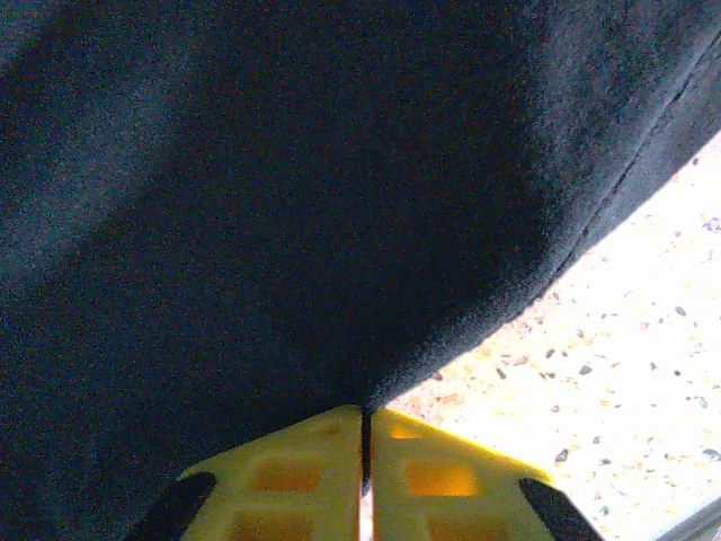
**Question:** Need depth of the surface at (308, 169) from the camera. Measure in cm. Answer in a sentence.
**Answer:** From the lens, the surface at (308, 169) is about 10.2 cm away.

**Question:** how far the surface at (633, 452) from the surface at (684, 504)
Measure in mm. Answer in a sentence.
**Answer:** The vector from the surface at (633, 452) to the surface at (684, 504) has a length of 18 mm.

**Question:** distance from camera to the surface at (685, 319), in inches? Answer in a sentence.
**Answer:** From where the picture was taken, the surface at (685, 319) is about 3.8 in away.

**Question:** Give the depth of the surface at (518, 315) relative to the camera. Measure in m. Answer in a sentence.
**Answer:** Seen from the camera, the surface at (518, 315) lies at a depth of 0.103 m.

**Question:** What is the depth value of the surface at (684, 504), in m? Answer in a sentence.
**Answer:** Along the camera's viewing axis, the surface at (684, 504) is 0.106 m out.

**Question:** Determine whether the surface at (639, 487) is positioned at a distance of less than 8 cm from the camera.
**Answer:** no

